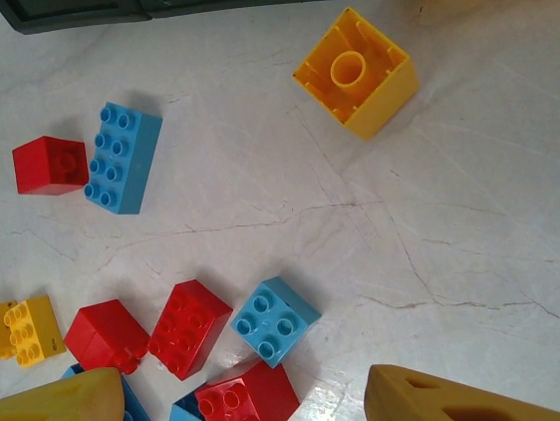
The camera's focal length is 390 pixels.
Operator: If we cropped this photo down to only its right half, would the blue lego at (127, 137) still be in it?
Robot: no
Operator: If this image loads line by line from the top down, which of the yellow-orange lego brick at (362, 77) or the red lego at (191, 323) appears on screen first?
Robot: the yellow-orange lego brick
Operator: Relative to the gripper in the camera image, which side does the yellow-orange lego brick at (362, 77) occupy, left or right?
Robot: right
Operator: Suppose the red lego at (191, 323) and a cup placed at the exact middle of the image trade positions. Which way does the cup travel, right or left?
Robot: left
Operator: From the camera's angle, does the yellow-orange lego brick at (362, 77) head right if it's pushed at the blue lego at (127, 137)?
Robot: no
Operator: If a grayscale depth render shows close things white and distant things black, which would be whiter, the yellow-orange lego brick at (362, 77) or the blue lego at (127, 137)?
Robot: the yellow-orange lego brick
